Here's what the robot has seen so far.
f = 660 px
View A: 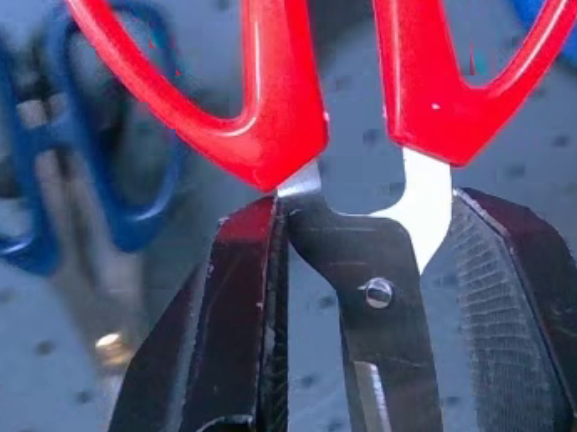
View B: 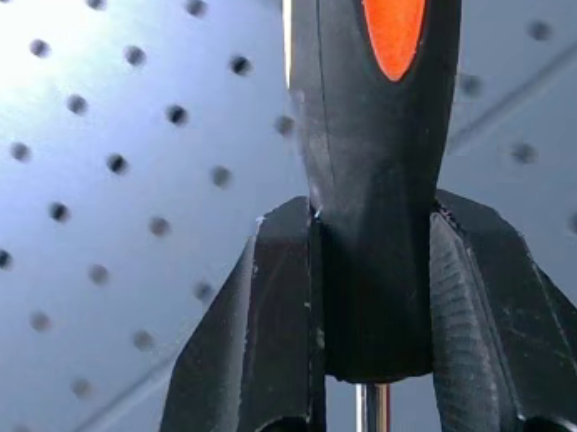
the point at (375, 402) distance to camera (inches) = 3.9
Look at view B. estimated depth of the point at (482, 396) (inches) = 2.7
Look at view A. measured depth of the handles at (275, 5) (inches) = 3.7
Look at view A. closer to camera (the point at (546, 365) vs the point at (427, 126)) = point at (546, 365)
